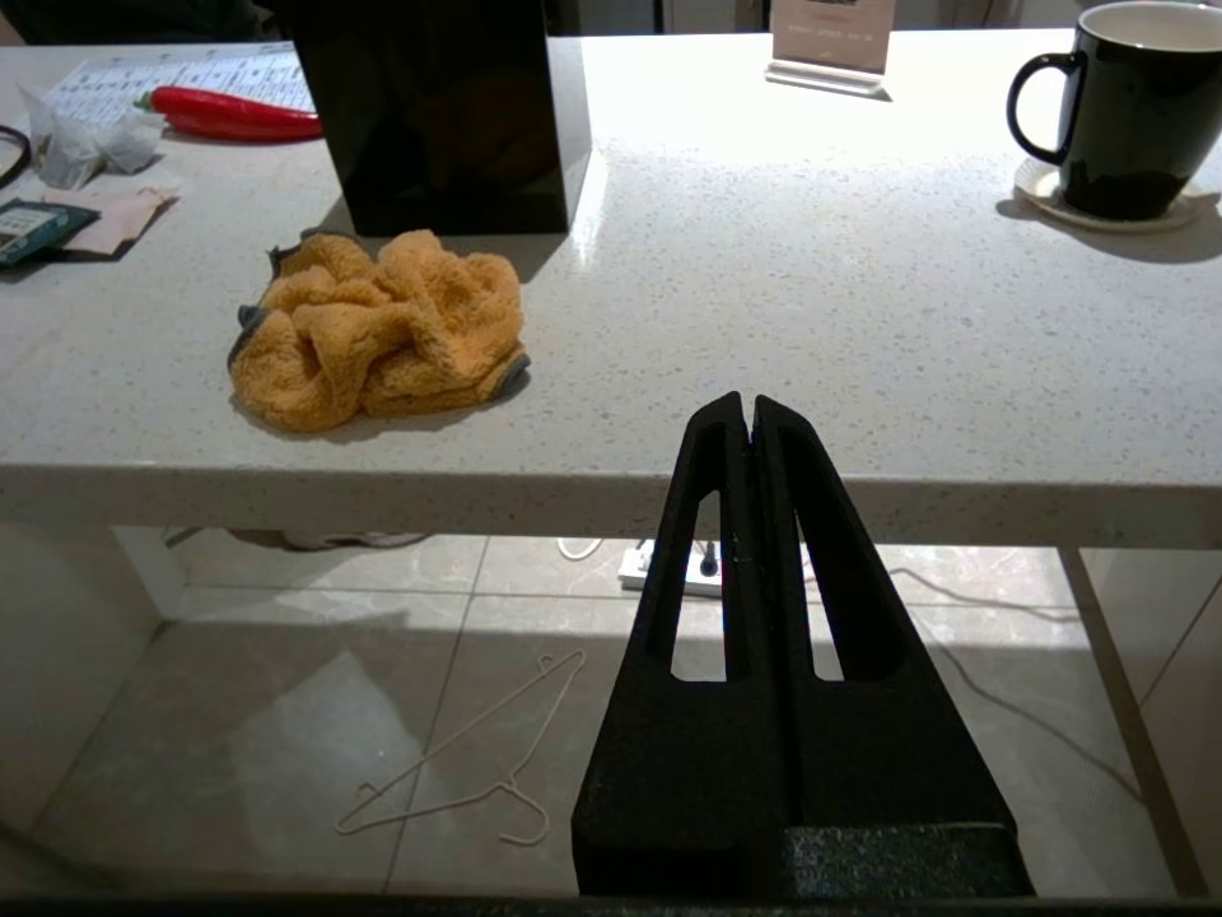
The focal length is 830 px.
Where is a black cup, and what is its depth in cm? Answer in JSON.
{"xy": [1160, 61], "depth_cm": 42.2}
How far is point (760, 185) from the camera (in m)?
0.55
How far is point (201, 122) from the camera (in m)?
0.62
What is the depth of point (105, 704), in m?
1.32
